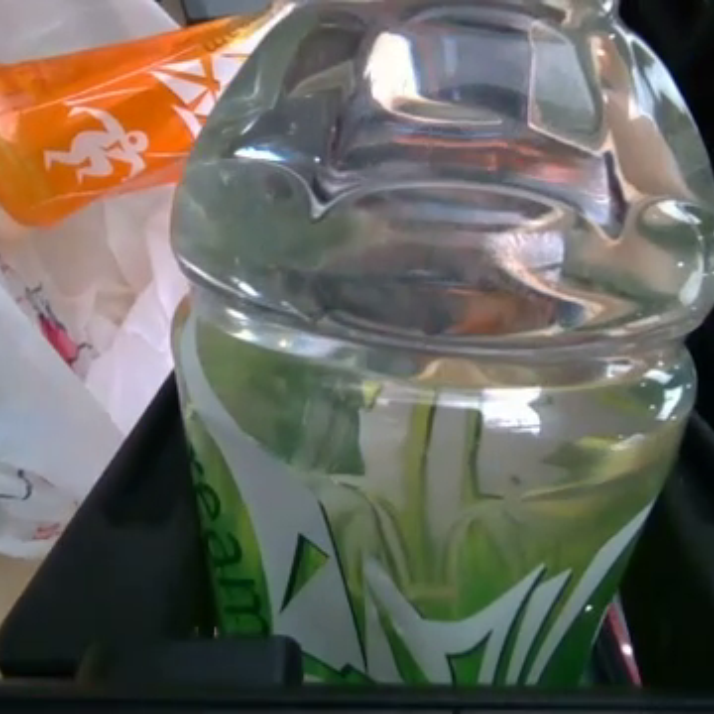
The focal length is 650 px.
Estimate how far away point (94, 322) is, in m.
0.38
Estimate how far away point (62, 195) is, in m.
0.28
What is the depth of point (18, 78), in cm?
26.9
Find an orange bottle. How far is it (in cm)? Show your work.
Position in the image: (54, 131)
Opposite edges: (92, 50), (122, 191)
Span in the image = √((122 − 92)² + (191 − 50)²) = 144 px
Physical span ≈ 5.9 cm
Depth = focal length × physical span ÷ span in the image = 650 × 5.9 ÷ 144 = 26.6 cm
